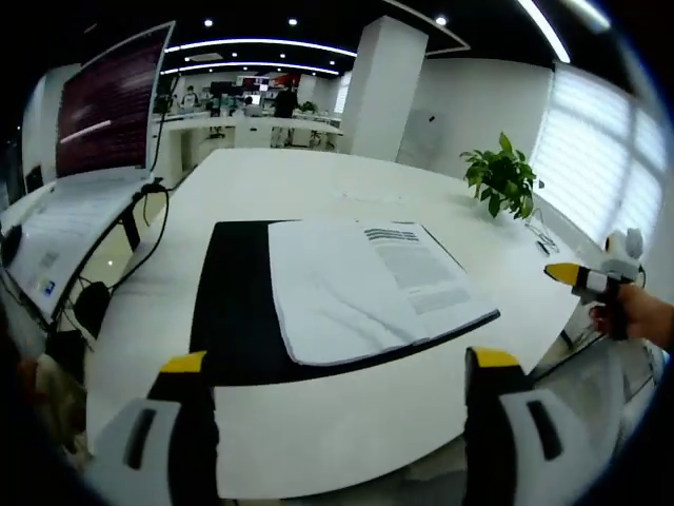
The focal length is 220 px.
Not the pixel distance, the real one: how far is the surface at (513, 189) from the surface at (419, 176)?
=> 0.534 m
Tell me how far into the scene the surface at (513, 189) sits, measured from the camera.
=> 0.626 m
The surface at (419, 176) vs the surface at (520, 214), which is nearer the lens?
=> The surface at (520, 214)
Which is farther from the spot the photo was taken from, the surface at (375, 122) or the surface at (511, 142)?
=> The surface at (375, 122)
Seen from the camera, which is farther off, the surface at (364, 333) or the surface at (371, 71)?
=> The surface at (371, 71)
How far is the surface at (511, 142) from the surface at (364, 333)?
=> 2.897 m
